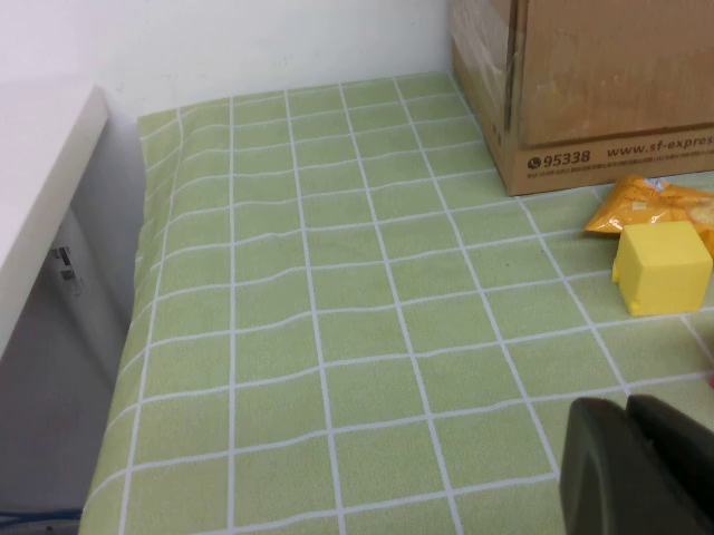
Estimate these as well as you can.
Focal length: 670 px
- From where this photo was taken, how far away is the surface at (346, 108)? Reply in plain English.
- The surface at (346, 108) sits 56.0 cm from the camera.
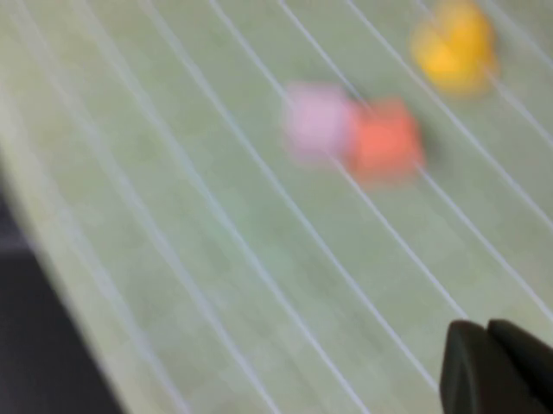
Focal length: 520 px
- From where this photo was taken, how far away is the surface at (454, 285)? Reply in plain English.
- The surface at (454, 285) sits 31.4 cm from the camera.
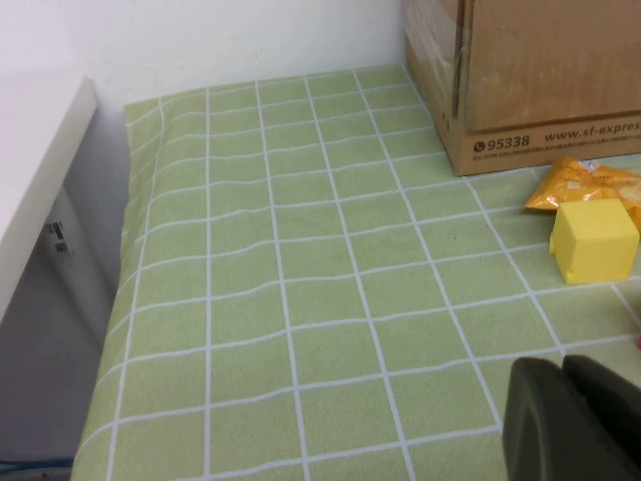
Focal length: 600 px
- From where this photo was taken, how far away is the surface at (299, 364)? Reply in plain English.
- The surface at (299, 364) sits 32.8 cm from the camera.
